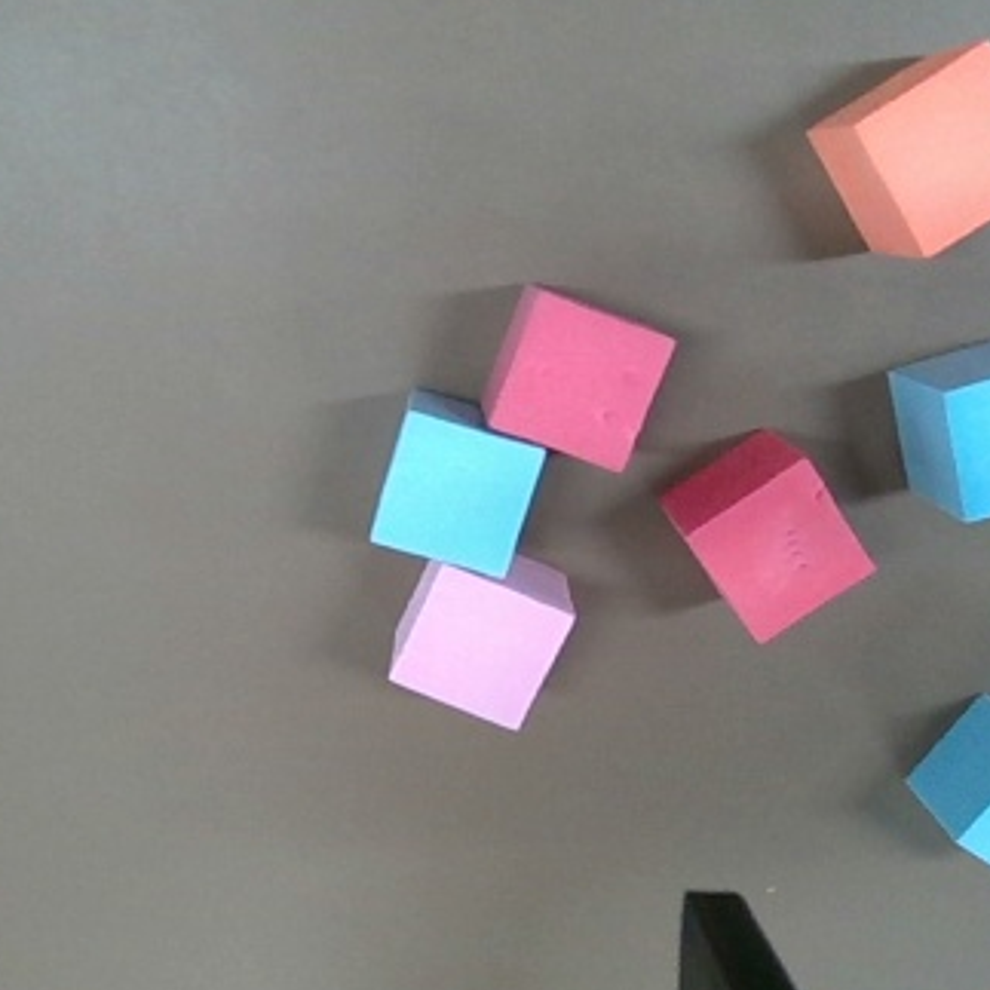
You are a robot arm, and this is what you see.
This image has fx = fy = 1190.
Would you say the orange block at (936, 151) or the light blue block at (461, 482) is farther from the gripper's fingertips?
The orange block
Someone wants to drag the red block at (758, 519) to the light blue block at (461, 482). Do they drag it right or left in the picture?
Left
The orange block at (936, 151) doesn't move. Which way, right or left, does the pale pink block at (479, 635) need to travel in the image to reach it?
Right
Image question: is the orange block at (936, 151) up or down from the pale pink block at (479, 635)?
Up
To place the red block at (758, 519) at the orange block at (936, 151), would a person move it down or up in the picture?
Up
